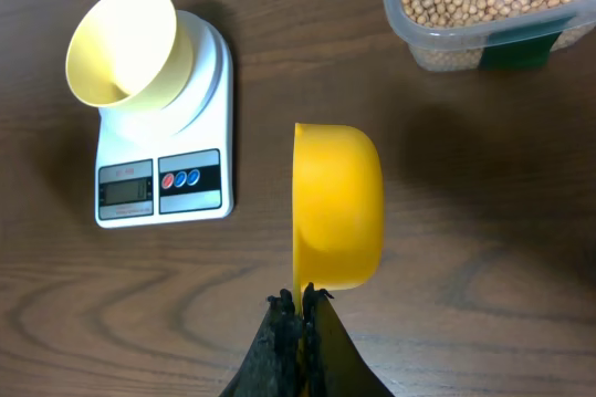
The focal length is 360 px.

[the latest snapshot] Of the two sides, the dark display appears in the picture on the left.
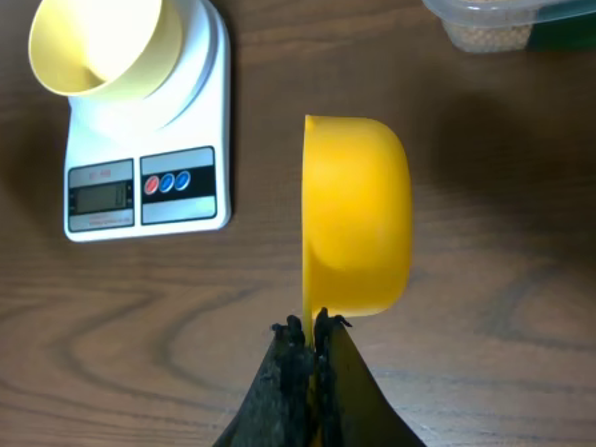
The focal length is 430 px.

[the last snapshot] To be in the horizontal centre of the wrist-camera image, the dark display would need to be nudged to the right.
